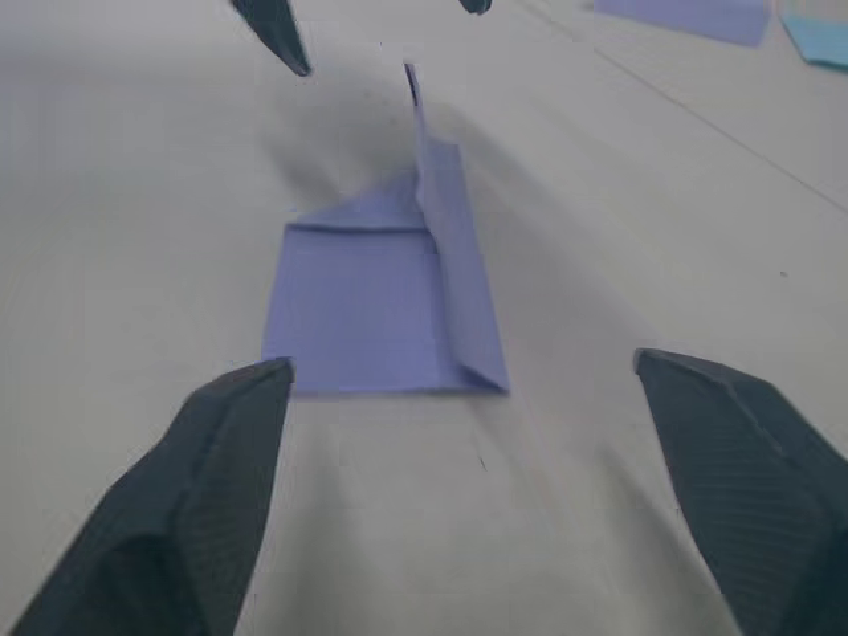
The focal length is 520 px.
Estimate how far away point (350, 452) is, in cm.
13.2
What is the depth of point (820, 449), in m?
0.063
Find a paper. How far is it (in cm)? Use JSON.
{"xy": [380, 308], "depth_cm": 16.7}
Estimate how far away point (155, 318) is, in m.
0.160
